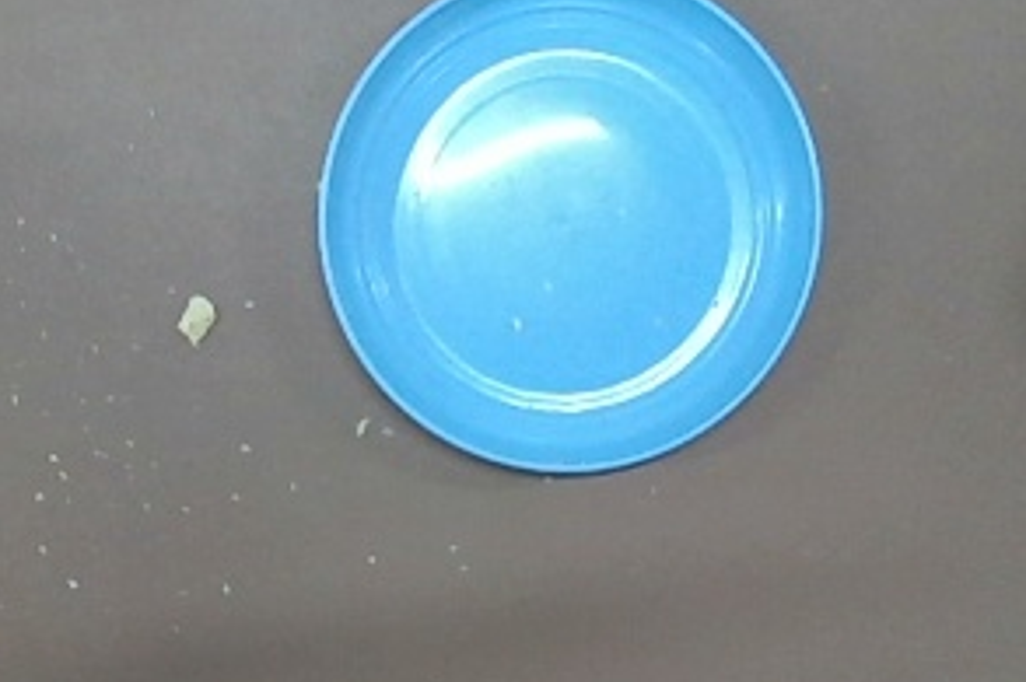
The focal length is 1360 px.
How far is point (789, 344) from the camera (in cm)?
56.2
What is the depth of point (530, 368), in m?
0.56
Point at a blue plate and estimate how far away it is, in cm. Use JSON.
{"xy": [572, 194], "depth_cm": 54.4}
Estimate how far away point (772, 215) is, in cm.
53.9
